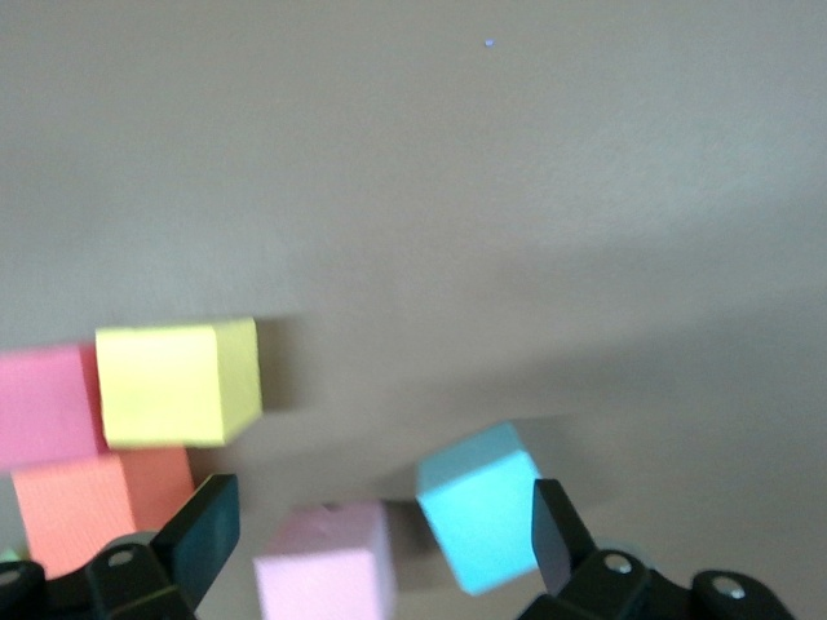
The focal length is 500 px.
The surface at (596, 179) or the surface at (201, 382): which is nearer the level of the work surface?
surface at (596, 179)
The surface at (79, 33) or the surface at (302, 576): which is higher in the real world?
surface at (302, 576)
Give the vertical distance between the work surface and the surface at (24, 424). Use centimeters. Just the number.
5.8
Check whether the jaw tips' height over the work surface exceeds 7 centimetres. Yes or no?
Yes
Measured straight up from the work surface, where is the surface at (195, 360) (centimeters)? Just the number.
5.8
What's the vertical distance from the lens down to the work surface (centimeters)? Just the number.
30.7
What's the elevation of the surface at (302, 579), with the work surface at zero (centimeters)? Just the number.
6.1
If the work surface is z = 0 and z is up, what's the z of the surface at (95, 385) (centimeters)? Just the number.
5.3
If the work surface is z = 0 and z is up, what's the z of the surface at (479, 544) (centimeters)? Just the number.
5.8
